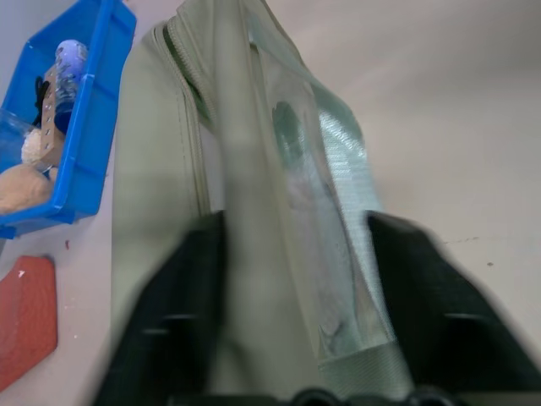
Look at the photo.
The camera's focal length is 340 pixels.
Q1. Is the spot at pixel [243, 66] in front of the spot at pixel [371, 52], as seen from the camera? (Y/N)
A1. Y

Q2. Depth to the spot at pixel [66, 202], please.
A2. 36.5 centimetres

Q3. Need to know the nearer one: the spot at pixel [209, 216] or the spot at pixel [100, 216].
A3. the spot at pixel [209, 216]

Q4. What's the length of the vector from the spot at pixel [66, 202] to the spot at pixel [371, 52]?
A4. 34.6 centimetres

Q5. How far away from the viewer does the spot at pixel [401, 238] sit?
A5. 8.0 centimetres

